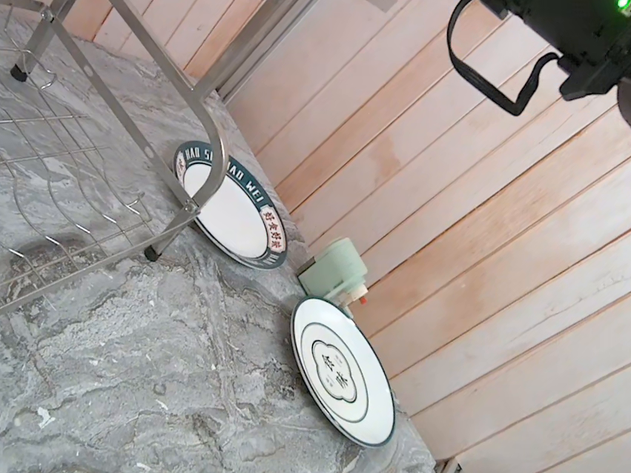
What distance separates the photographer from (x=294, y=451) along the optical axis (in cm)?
52.2

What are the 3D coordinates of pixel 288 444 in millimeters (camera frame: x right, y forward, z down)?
(-30, 520, 204)

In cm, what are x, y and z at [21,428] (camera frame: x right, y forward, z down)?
(-19.9, 32.7, 12.1)

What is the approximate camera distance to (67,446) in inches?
13.51

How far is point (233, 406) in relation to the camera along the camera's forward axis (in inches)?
19.29

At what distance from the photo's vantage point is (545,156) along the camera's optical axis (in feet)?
2.439

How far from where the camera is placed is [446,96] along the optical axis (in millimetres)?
798

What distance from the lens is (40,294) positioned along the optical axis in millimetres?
390

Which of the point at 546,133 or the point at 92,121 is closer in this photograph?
the point at 92,121

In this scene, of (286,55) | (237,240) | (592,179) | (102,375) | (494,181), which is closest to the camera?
(102,375)

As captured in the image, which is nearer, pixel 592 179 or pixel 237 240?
pixel 237 240

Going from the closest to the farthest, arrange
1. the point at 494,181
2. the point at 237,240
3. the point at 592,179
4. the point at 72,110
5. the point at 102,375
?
the point at 102,375, the point at 72,110, the point at 237,240, the point at 592,179, the point at 494,181

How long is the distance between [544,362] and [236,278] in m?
0.473

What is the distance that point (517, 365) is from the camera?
0.768 metres

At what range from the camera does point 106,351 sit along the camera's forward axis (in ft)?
1.349

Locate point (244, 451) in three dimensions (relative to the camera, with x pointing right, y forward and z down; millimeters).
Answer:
(-68, 467, 191)

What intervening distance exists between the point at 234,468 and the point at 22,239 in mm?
264

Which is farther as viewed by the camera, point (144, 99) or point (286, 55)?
point (286, 55)

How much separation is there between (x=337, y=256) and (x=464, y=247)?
22.0 centimetres

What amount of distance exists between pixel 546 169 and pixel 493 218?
98 mm

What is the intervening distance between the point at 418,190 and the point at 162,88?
0.431 m

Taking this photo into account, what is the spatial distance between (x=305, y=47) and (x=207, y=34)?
0.173 meters

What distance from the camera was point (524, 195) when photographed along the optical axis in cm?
75.7
